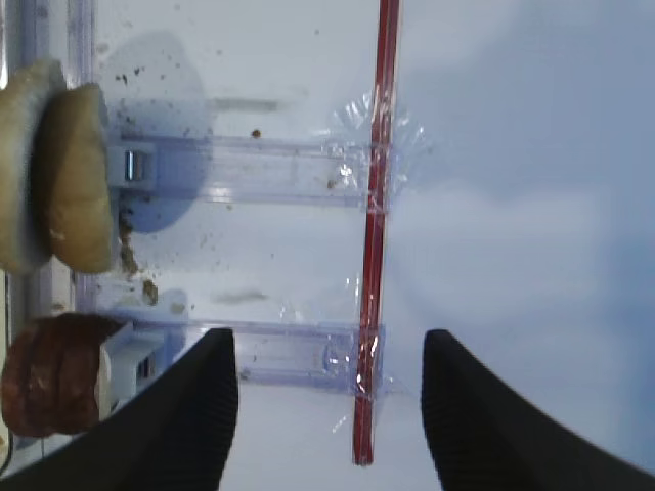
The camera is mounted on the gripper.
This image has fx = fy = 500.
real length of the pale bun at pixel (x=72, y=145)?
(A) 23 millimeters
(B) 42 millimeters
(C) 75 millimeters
C
